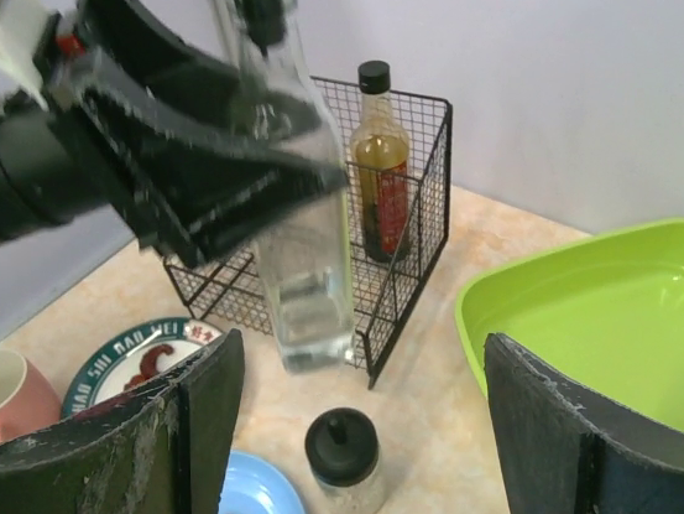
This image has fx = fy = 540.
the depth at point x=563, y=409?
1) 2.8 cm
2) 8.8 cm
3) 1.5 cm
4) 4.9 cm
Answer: 2
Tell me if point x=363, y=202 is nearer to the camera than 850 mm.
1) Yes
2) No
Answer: 1
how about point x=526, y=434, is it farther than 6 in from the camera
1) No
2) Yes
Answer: 1
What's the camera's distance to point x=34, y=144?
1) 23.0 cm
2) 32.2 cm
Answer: 1
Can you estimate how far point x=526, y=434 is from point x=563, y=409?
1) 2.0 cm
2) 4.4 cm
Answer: 1
